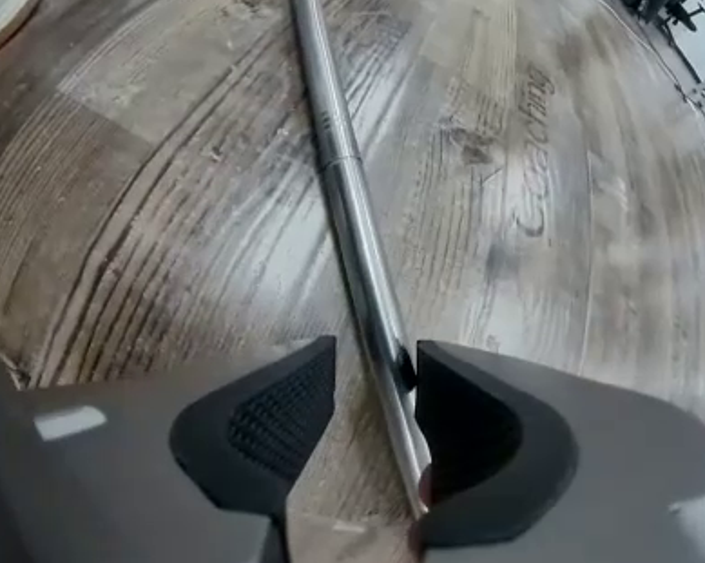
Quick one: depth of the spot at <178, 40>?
Somewhere near 12 centimetres.
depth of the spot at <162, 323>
About 11 centimetres.
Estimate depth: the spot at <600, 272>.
18 centimetres, roughly.
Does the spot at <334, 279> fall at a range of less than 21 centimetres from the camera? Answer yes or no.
yes
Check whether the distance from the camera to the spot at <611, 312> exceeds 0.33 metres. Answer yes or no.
no
